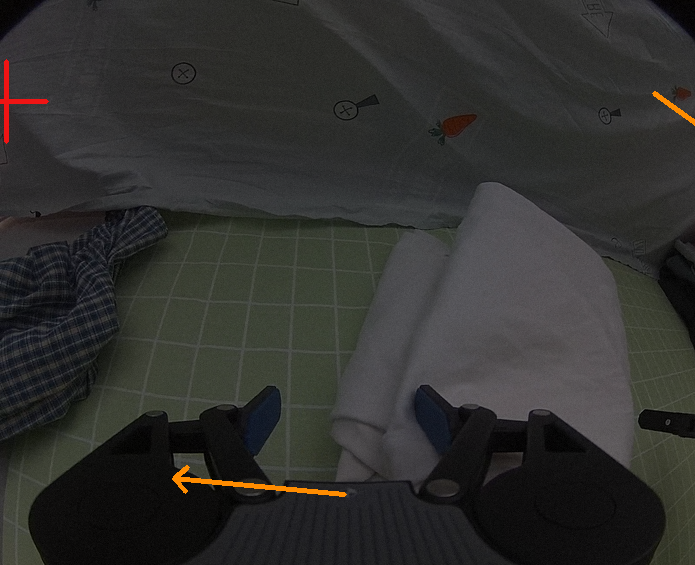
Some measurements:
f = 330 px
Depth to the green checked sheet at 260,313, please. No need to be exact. Close to 27 centimeters.
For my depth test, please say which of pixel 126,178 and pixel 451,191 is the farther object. Pixel 451,191, by depth.
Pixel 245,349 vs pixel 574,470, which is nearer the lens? It looks like pixel 574,470 is nearer.
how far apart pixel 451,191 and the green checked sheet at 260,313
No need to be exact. ~32 centimeters
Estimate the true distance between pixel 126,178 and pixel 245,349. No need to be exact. They're about 24 centimeters apart.
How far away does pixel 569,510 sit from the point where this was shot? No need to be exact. Approximately 4 centimeters.
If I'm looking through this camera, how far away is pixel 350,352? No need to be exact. I'd say 26 centimeters.
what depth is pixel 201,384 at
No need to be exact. Roughly 22 centimeters.
